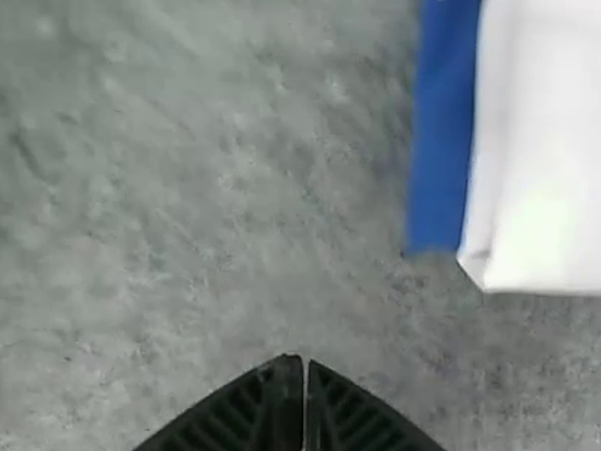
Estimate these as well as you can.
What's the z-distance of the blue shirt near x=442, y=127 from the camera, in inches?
7.3 in or so.
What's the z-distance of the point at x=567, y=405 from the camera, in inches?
9.4 in or so.
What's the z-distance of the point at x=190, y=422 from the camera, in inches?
4.2 in or so.
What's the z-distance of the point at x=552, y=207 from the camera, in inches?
6.5 in or so.
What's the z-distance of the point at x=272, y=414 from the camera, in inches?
4.6 in or so.
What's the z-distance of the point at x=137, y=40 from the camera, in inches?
8.6 in or so.
